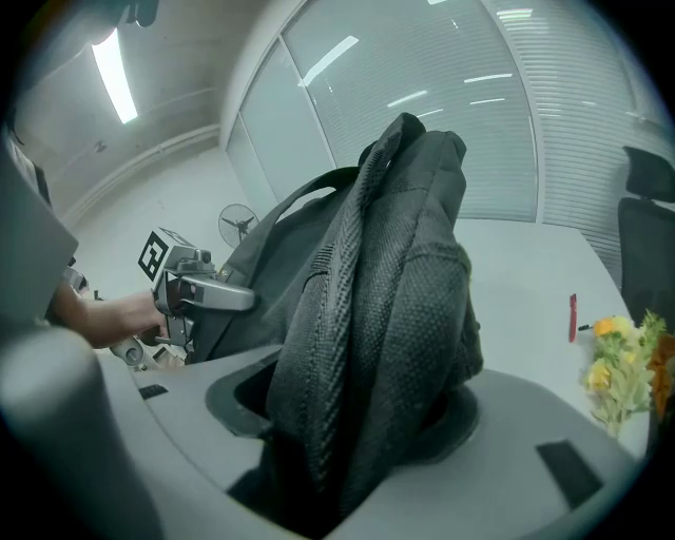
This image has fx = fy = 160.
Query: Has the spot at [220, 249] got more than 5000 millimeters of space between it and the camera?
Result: No
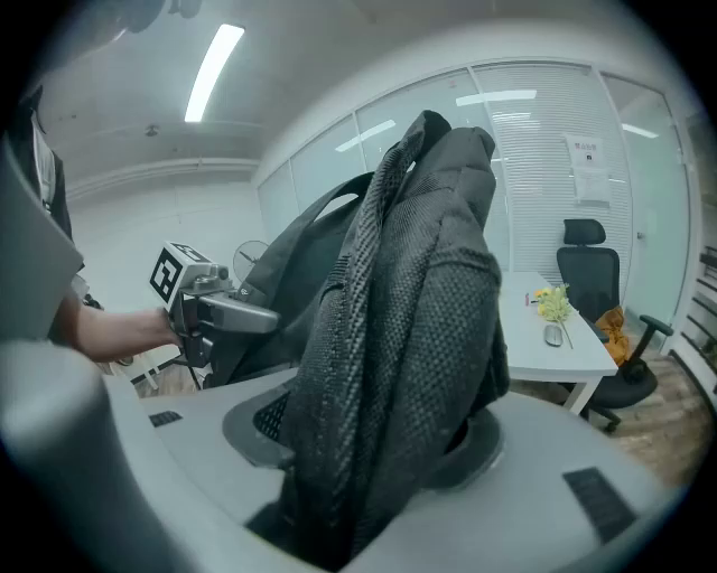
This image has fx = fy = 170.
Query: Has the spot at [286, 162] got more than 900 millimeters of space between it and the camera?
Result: Yes
